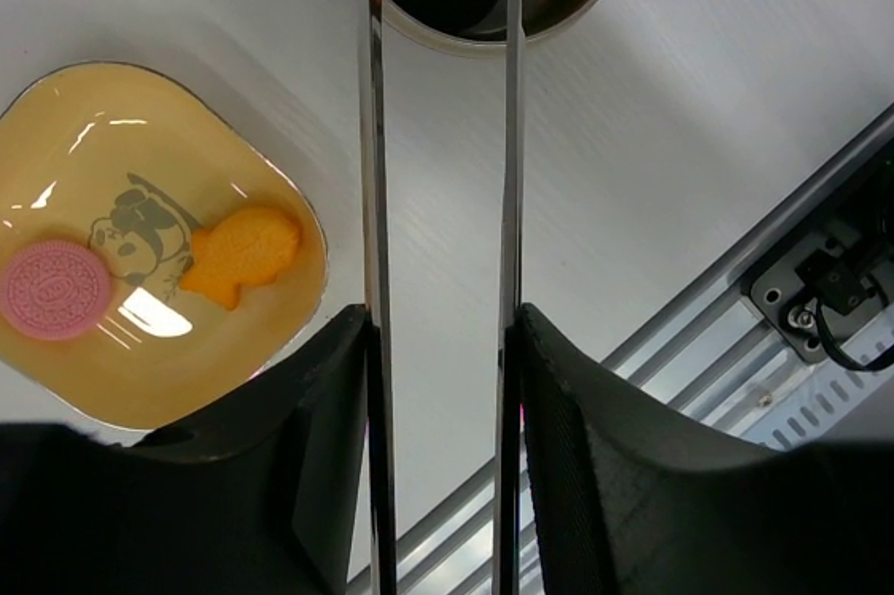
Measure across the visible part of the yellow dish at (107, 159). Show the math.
Real size ≈ 14.4 cm
Edge pixels: (20, 371), (231, 131)
Size in pixels = √((231 − 20)² + (371 − 131)²) = 320 px
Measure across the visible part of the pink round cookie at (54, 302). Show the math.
Real size ≈ 4.4 cm
Edge pixels: (54, 241), (54, 339)
Size in pixels = 339 − 241 = 98 px
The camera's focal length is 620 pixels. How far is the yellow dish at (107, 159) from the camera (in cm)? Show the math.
Depth = focal length × real size ÷ size in pixels = 620 × 14.4 ÷ 320 = 27.9 cm
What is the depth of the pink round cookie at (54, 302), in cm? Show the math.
Depth = focal length × real size ÷ size in pixels = 620 × 4.4 ÷ 98 = 27.8 cm
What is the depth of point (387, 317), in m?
0.311
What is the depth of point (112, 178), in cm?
27.9
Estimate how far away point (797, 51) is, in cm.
29.9
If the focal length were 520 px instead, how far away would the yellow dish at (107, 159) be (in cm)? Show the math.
Depth = focal length × real size ÷ size in pixels = 520 × 14.4 ÷ 320 = 23.4 cm
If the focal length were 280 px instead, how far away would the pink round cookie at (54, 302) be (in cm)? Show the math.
Depth = focal length × real size ÷ size in pixels = 280 × 4.4 ÷ 98 = 12.6 cm
